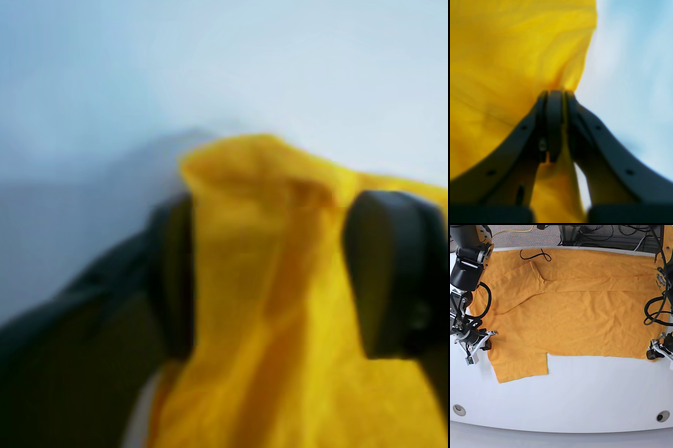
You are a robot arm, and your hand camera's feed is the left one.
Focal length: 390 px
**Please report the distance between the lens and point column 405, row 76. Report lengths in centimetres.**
About 13.7 centimetres.

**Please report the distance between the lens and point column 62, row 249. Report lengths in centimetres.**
About 11.8 centimetres.

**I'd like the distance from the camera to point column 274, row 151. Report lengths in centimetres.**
About 11.6 centimetres.

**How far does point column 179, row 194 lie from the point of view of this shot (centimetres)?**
About 11.9 centimetres.

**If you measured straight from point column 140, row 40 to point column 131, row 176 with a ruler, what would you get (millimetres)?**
About 43 millimetres.

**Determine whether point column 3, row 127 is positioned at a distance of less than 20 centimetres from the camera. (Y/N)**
Y.

